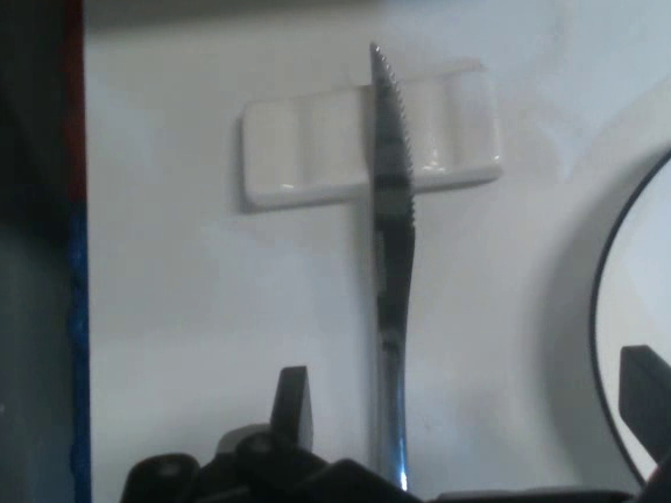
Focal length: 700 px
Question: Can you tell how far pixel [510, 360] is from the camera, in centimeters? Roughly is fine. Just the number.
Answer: 28

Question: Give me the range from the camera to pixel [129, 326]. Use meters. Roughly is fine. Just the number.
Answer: 0.29

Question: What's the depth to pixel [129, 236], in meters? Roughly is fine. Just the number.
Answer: 0.30

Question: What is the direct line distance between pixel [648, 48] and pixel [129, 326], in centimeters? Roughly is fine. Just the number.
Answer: 24

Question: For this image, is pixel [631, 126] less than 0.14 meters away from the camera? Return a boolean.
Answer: false

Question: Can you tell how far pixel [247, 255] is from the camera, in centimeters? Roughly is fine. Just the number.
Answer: 29

